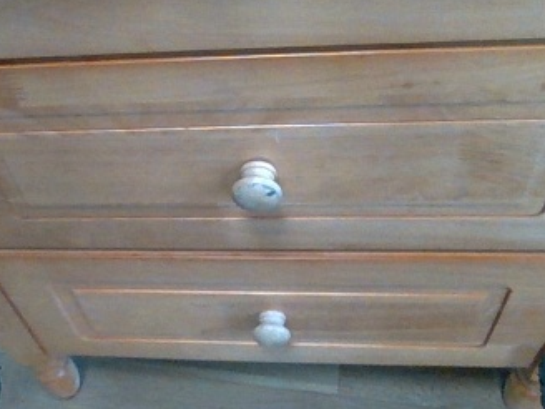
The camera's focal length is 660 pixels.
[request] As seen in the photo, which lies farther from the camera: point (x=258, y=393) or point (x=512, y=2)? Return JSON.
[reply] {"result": "point (x=258, y=393)"}
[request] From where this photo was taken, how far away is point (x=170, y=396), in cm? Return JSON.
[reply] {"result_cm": 61.0}
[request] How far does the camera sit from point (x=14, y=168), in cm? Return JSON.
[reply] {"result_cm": 33.9}
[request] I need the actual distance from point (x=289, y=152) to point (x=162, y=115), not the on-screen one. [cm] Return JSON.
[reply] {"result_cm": 6.4}
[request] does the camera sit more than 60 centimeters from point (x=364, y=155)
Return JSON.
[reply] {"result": false}
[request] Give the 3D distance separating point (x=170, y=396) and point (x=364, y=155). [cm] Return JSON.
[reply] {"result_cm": 37.7}
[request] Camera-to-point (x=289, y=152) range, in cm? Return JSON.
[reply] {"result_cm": 32.4}
